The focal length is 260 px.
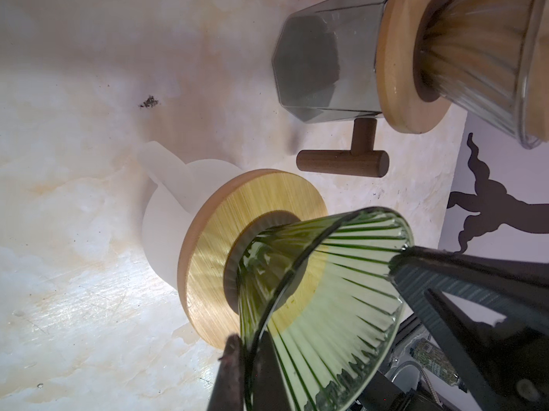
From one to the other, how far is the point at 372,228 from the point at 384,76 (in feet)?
0.300

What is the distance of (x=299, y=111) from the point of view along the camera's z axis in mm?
243

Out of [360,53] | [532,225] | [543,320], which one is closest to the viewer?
[543,320]

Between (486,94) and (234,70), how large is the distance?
0.161m

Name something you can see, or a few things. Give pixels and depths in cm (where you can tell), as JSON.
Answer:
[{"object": "round wooden disc", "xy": [231, 223], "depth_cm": 12.4}, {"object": "wooden T-shaped peg", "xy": [344, 160], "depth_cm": 21.9}, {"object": "grey glass", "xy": [323, 63]}]

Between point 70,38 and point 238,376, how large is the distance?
7.30 inches

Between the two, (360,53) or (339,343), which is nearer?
(339,343)

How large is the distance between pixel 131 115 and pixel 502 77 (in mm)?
205

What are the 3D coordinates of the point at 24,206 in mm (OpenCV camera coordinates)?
(-152, 1, 141)

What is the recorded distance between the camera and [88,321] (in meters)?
0.180

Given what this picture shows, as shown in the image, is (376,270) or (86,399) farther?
(86,399)

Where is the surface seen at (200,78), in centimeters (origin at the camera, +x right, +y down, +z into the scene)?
(-5.7, -9.0, 19.2)

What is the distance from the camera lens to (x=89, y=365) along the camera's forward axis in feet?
0.619

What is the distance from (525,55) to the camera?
120mm

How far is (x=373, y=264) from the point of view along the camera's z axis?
5.62 inches

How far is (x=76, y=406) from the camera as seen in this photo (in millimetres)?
190

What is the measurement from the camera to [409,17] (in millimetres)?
157

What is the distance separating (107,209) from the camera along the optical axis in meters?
0.171
